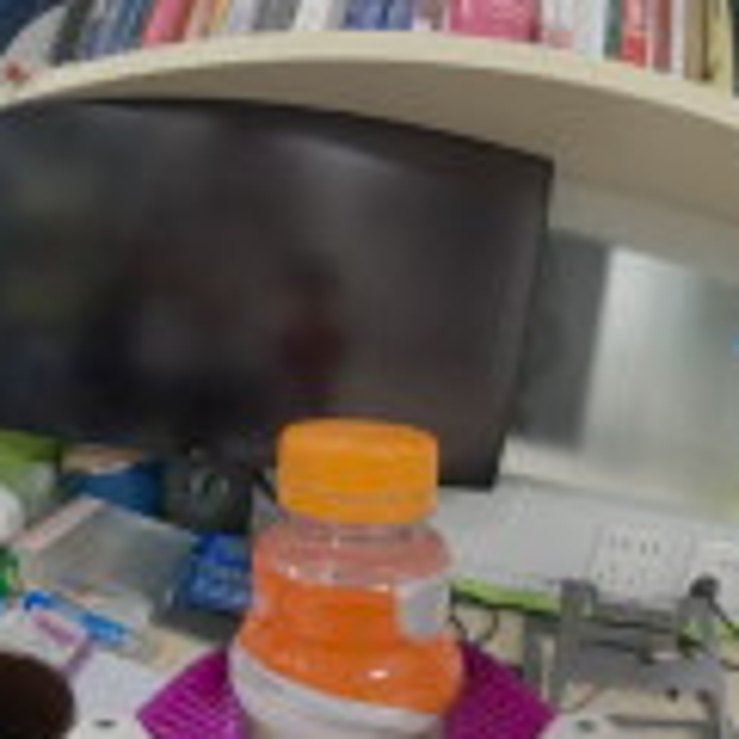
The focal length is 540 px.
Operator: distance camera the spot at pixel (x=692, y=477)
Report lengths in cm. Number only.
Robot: 52.3
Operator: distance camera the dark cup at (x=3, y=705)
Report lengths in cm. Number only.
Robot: 20.6
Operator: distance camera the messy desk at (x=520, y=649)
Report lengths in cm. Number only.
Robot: 48.2
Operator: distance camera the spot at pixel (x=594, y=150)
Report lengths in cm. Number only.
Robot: 40.2
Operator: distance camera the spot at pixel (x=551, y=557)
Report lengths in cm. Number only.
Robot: 53.6
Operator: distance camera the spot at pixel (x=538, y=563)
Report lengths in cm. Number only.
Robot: 54.0
